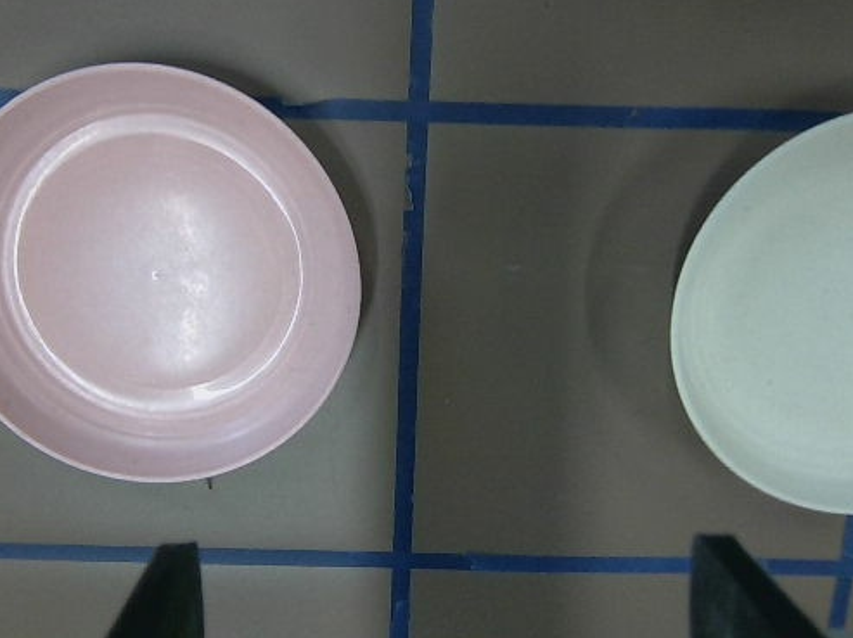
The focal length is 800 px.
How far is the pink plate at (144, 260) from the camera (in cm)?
40.1
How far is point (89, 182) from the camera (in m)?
0.391
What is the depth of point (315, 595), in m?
0.446
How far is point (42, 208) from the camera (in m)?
0.394
